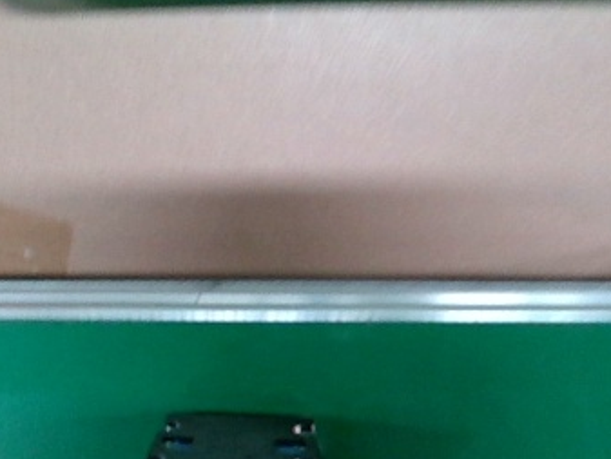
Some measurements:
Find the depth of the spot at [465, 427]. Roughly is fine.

15 cm, roughly.

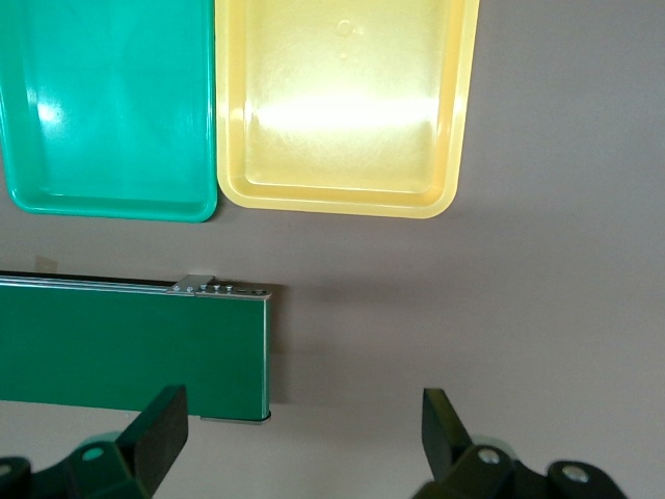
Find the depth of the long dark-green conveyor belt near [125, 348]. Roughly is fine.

46 cm, roughly.

